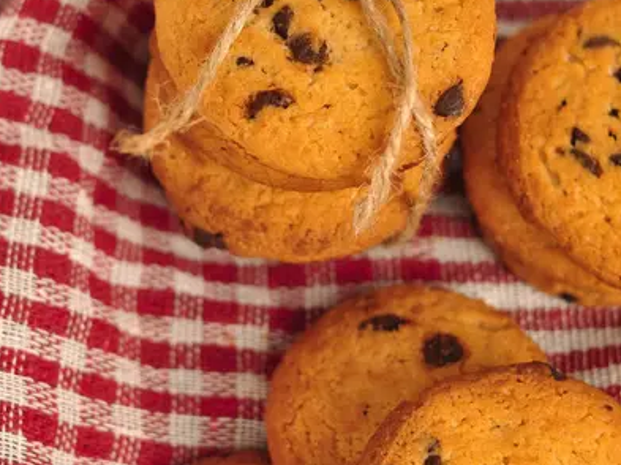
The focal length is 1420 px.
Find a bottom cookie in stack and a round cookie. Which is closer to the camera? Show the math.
Bottom cookie in stack: at (264, 206), depth ≈ 27.9 cm
Round cookie: at (319, 38), depth ≈ 24.0 cm
Compare the depths: 24.0 < 27.9
Closer to the camera: round cookie
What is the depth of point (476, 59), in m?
0.245
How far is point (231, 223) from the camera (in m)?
0.283
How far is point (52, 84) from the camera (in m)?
0.294
